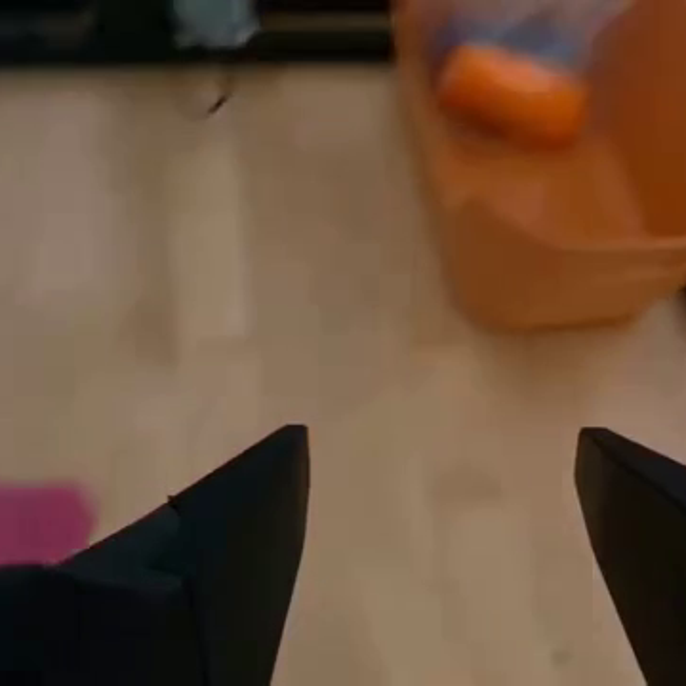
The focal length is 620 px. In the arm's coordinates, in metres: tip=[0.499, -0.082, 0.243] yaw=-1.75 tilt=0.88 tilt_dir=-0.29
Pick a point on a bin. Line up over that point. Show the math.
Bin: at (608, 191)
Spot straight below the gripper: (341, 607)
Error right in the picture ≈ 0.183 m
Error up in the picture ≈ 0.285 m
Picture right, in the arm's axes = (cos(yaw), sin(yaw)) = (cos(-1.75), sin(-1.75)) = (-0.178, -0.984)
Picture up, in the arm's axes = (-sin(yaw), cos(yaw)) = (0.984, -0.178)
Move = error right × picture right + error up × picture up = 0.183 × (-0.178, -0.984) + 0.285 × (0.984, -0.178) = (0.248, -0.231) m
Goal = tip + move = (0.499, -0.082) + (0.248, -0.231) = (0.747, -0.313) m
Distance to move = √(0.248² + (-0.231)²) = 0.339 m
Lined up before the move (within 0.02 m)? 0.339 ≥ 0.02, so no
